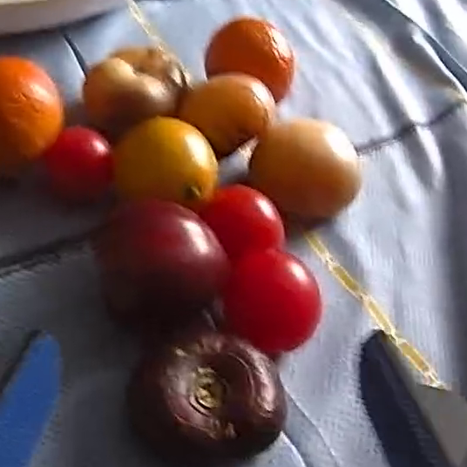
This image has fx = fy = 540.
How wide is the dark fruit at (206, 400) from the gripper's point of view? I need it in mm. 41 mm
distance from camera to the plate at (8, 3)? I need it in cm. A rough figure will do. 22 cm
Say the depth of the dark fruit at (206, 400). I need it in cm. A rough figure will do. 13 cm
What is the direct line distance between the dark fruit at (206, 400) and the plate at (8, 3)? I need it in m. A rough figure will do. 0.19 m
